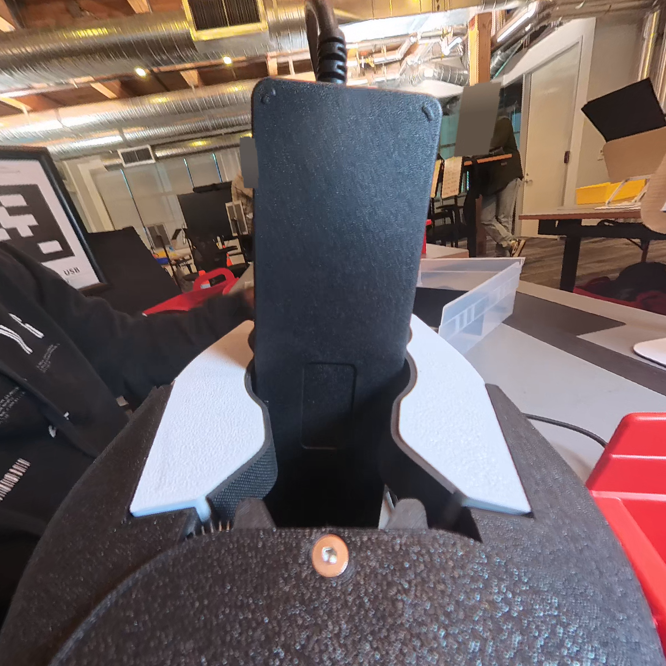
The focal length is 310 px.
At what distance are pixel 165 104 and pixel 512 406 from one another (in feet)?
20.64

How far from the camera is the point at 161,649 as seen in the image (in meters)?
0.04

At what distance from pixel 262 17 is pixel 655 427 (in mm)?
3973

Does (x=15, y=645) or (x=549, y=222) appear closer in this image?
(x=15, y=645)

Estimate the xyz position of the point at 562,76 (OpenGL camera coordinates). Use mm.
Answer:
(3069, 3436, -4256)

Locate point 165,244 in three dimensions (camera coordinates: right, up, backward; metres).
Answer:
(-2.167, 1.120, -3.925)

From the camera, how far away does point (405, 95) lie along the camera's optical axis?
70 mm

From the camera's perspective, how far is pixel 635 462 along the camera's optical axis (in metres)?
0.17

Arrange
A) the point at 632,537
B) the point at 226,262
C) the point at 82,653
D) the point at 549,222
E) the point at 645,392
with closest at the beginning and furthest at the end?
the point at 82,653
the point at 632,537
the point at 645,392
the point at 549,222
the point at 226,262

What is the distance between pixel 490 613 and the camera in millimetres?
43

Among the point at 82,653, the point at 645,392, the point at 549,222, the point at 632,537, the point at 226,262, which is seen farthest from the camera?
the point at 226,262

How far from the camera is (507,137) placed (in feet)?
10.50

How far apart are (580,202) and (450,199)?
1910mm

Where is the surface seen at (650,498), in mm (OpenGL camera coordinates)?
(176, -93, -170)

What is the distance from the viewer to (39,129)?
4.40m

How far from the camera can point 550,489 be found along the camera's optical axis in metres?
0.06

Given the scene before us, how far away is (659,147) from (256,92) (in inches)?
89.31

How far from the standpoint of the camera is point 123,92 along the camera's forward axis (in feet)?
15.44

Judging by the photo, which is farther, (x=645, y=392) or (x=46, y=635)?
(x=645, y=392)

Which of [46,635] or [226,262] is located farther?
[226,262]

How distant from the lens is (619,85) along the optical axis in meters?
3.91

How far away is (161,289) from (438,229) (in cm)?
337.8
